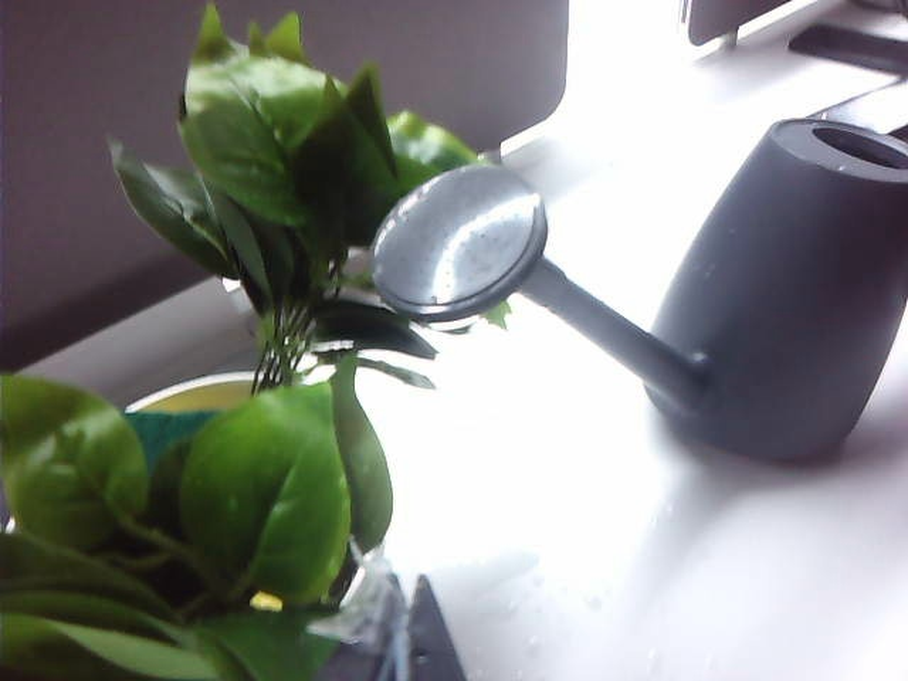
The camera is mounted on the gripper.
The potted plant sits 4.2 in from the gripper's fingertips.
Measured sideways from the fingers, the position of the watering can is 6.5 in right.
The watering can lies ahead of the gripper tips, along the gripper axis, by 9.3 in.
